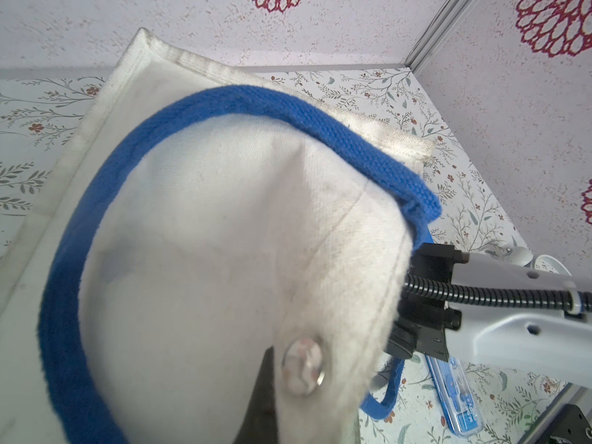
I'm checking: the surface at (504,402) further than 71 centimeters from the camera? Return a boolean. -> false
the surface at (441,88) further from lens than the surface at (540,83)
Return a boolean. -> true
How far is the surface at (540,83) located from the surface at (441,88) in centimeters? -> 20.3
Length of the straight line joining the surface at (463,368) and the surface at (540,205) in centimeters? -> 43.2
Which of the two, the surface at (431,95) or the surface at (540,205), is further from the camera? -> surface at (431,95)
